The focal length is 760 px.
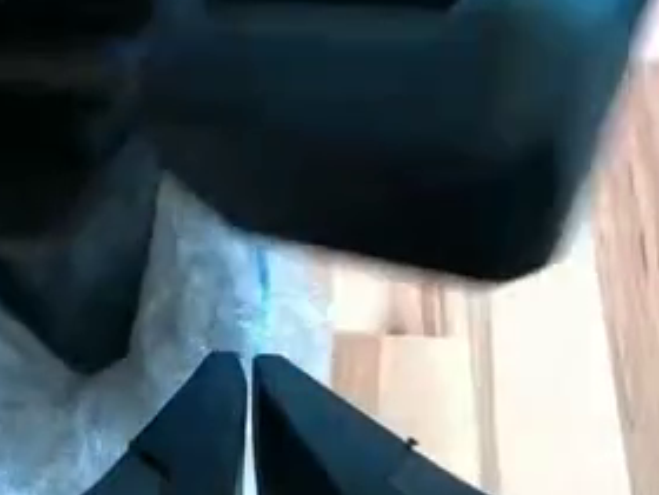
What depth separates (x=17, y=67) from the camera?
8.7cm

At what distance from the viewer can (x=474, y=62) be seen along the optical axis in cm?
4.8

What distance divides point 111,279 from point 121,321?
0.01 m

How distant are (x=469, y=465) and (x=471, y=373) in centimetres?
2.9

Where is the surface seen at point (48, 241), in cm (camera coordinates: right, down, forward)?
(-3.6, -0.1, 9.2)

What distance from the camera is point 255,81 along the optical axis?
5.4 centimetres

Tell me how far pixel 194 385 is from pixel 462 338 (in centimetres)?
17.8

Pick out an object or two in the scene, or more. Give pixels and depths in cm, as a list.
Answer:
- wrap (132, 385): 14.7 cm

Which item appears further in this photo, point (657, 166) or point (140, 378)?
point (657, 166)

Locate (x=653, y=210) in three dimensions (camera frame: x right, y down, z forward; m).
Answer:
(0.109, -0.012, 0.289)

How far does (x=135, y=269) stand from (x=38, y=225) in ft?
0.17

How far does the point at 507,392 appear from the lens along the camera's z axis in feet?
0.83

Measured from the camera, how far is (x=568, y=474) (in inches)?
9.58

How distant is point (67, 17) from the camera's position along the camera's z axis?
0.285ft

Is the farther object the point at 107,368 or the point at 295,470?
the point at 107,368

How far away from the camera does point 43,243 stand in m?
0.09

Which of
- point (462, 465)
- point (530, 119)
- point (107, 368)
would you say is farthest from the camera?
point (462, 465)

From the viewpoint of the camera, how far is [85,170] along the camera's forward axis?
0.301ft
